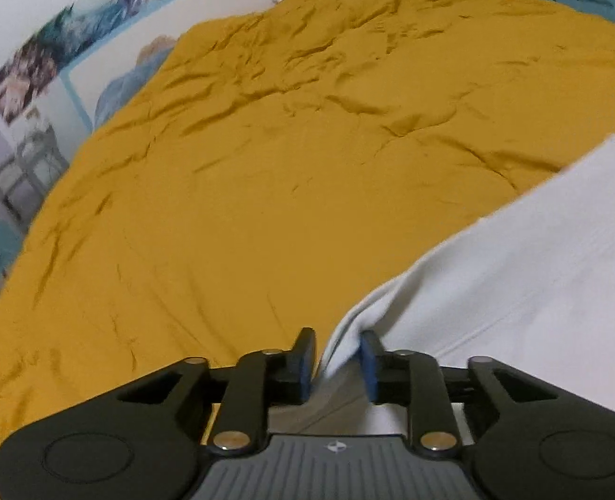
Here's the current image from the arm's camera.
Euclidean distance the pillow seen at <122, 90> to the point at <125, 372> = 114.7 centimeters
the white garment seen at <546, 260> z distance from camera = 15.2 centimeters
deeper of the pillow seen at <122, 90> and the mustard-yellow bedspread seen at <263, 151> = The pillow
